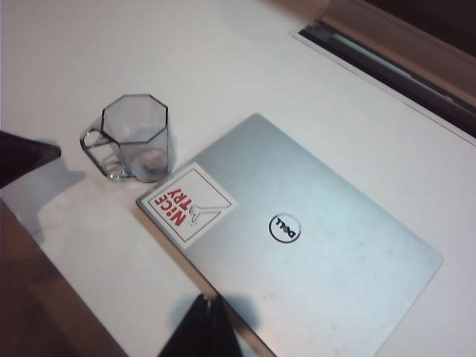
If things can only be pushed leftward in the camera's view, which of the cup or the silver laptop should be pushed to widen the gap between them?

the cup

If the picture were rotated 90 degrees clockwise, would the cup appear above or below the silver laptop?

above

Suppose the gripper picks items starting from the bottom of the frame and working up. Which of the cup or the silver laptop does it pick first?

the silver laptop

